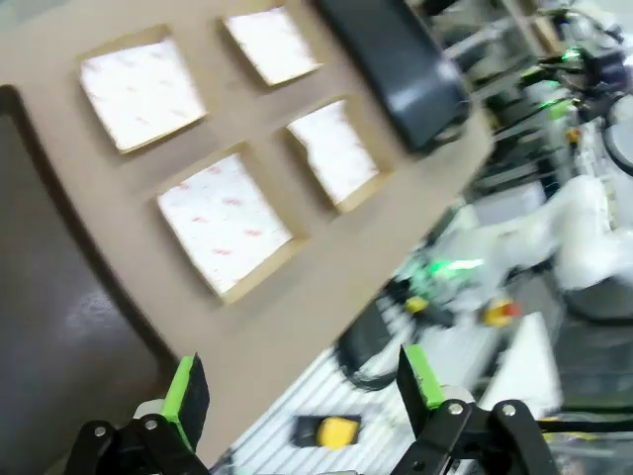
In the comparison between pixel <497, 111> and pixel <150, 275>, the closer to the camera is pixel <150, 275>.
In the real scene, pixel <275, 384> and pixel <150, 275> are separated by 7.7 in, point to point.
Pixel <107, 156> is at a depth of 13.6 in.
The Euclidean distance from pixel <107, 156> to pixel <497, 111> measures 83.7 in.
